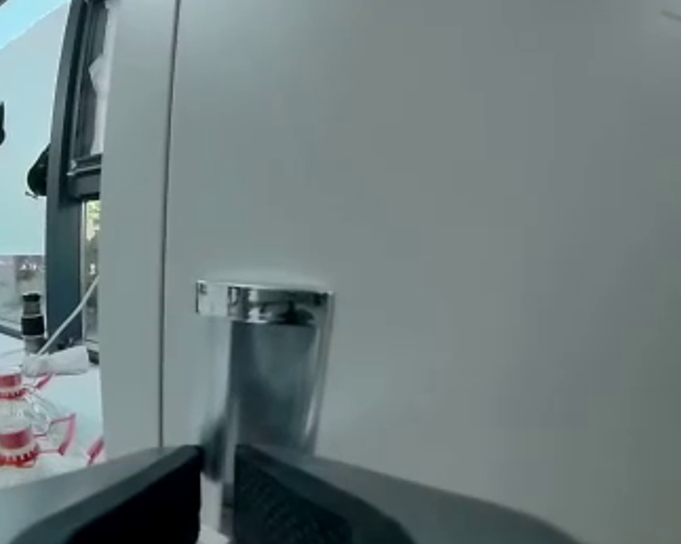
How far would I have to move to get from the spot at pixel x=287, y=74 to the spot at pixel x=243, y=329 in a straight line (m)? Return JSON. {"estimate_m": 0.088}
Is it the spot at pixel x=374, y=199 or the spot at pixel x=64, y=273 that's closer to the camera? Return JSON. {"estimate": "spot at pixel x=374, y=199"}
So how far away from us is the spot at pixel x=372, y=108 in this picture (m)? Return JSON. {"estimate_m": 0.103}
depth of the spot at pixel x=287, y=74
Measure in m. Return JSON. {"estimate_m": 0.102}
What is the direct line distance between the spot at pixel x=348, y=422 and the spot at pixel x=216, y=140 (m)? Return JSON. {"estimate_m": 0.106}
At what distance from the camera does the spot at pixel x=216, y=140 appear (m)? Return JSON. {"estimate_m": 0.100}
